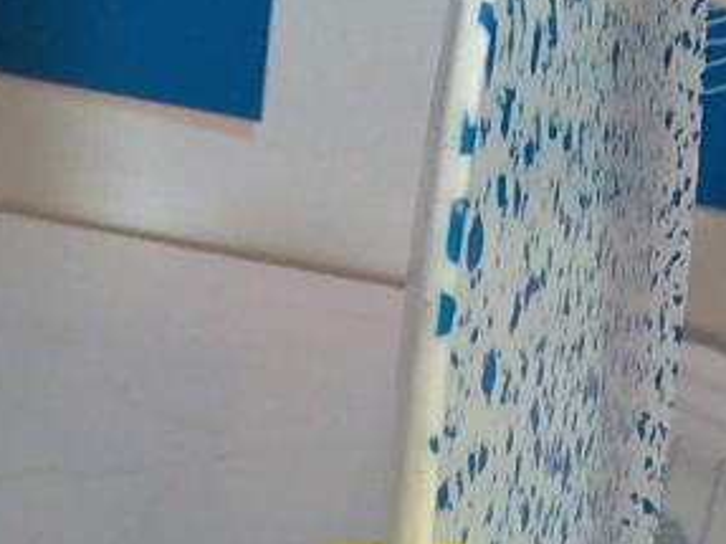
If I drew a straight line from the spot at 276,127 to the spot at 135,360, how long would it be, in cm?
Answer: Just about 17.1 cm.
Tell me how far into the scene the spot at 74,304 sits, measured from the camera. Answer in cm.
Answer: Looks like 64.0 cm.
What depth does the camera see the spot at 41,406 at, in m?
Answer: 0.598 m, roughly.
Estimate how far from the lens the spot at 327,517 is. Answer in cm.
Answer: Estimated at 58.3 cm.
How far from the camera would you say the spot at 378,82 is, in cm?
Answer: That's 54.0 cm.
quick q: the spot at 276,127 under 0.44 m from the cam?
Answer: No.
